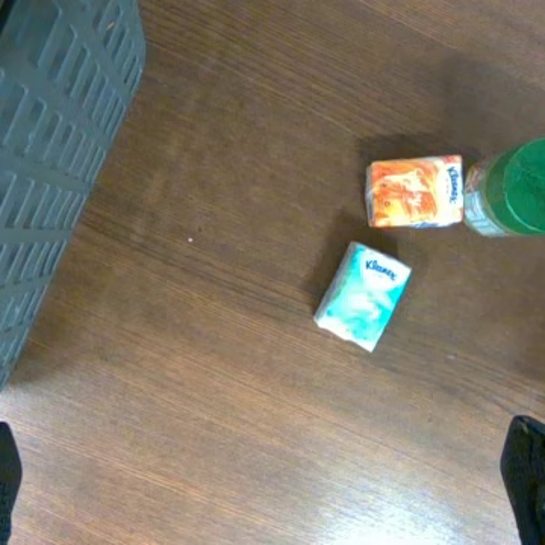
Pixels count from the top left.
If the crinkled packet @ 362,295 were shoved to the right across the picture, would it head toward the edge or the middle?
the edge
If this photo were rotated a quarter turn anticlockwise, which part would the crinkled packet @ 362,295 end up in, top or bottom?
top
